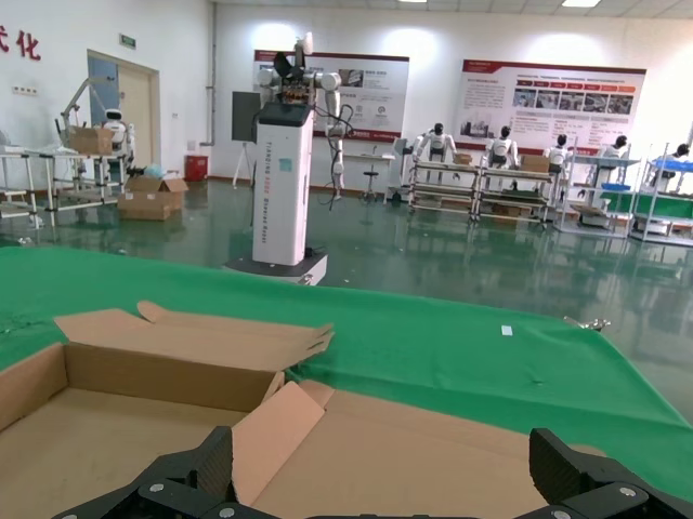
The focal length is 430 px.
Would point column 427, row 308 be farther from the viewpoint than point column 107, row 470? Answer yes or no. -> yes
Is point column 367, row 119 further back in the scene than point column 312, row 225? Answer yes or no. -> yes
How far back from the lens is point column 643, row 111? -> 5.91 m
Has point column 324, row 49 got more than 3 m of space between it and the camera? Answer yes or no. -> yes
